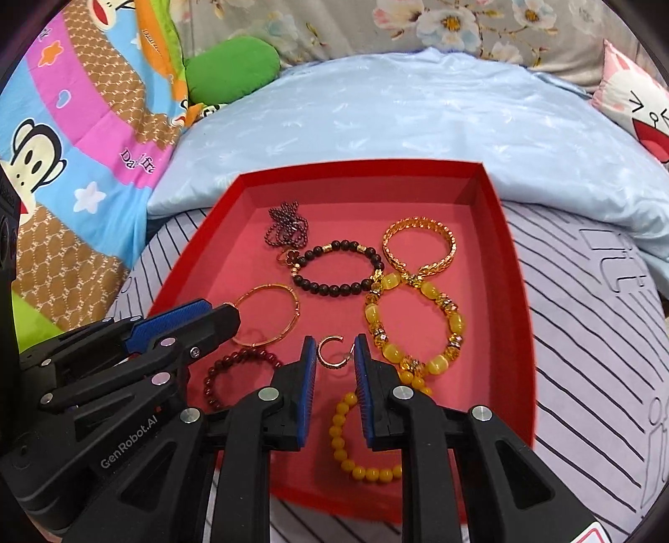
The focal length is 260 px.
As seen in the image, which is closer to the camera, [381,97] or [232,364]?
[232,364]

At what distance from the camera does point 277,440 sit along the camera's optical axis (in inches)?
2.48

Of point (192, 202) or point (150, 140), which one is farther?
point (150, 140)

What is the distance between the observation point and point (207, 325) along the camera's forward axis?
11.1 cm

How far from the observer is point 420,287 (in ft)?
0.576

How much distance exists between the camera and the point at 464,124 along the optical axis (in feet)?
0.836

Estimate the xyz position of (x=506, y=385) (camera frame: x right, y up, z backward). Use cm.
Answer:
(9.1, -5.6, -10.9)

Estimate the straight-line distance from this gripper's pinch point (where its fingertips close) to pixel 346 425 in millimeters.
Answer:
47

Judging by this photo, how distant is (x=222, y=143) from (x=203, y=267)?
0.908 ft

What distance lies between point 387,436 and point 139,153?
0.597 meters

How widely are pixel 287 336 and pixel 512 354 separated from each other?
5.69 inches

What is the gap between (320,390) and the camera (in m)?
0.151

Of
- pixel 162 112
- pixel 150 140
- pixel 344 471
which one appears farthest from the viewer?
pixel 162 112

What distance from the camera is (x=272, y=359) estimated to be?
0.165 m

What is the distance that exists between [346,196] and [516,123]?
289mm

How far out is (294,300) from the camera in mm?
195

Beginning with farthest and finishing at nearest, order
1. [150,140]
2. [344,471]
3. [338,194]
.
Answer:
[150,140] → [338,194] → [344,471]

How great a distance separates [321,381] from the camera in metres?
0.154

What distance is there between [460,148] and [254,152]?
25.3 cm

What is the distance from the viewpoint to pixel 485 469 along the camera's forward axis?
0.044 meters

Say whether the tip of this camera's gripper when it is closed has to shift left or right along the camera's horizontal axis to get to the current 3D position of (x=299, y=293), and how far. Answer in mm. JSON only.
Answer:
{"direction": "left", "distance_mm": 29}

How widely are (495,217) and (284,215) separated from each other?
184mm

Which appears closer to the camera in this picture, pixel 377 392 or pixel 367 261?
pixel 377 392

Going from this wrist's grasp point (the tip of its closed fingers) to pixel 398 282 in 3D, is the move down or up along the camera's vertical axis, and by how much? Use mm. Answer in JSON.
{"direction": "up", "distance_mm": 35}

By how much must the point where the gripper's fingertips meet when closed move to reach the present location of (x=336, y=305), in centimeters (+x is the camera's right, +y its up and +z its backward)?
(0.0, 1.9, -5.7)

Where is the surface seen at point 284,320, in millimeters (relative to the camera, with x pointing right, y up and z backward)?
(-38, -29, -187)

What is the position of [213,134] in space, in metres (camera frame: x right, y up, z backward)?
(-0.247, 0.298, -0.422)
